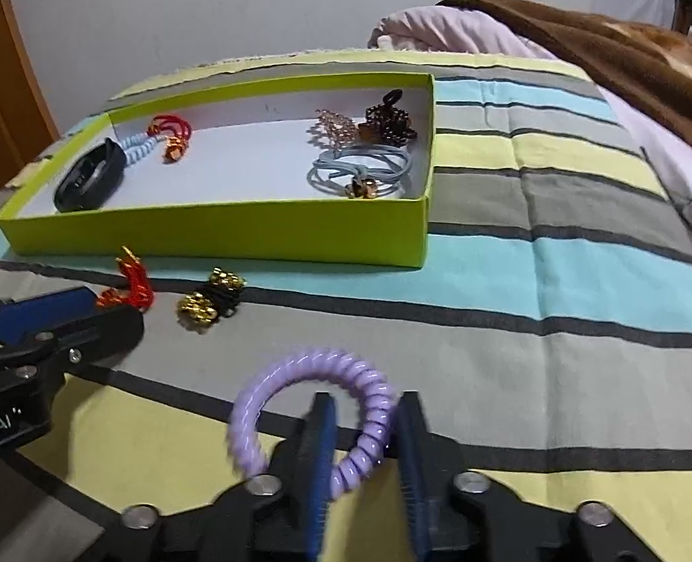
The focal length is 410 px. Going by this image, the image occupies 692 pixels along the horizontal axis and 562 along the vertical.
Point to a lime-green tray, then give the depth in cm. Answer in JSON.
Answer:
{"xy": [233, 231], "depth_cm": 16.6}

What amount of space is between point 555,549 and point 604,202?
17.8 cm

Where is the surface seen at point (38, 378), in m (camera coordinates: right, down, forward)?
(-0.080, 0.024, 0.081)

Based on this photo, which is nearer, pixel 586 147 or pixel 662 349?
pixel 662 349

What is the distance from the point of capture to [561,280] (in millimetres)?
150

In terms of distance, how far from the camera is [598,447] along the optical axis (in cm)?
10.2

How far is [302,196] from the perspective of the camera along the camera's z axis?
8.12 inches

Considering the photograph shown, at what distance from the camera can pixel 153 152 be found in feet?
0.91

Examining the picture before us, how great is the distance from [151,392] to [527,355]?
5.42 inches

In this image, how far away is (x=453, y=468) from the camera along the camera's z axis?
0.271 ft

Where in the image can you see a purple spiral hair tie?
(377, 408)

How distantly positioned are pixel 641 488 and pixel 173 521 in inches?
5.08

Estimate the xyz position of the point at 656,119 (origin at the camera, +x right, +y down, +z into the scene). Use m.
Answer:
(0.374, -0.205, 0.361)

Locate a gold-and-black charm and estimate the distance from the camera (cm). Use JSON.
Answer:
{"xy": [210, 300], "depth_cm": 15.6}

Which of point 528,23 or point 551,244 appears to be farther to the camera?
point 528,23

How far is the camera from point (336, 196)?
20.3 centimetres

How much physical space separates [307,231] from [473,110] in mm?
184

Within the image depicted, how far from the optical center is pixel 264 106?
27.6 cm

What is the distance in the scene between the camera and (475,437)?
114mm

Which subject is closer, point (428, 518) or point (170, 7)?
point (428, 518)
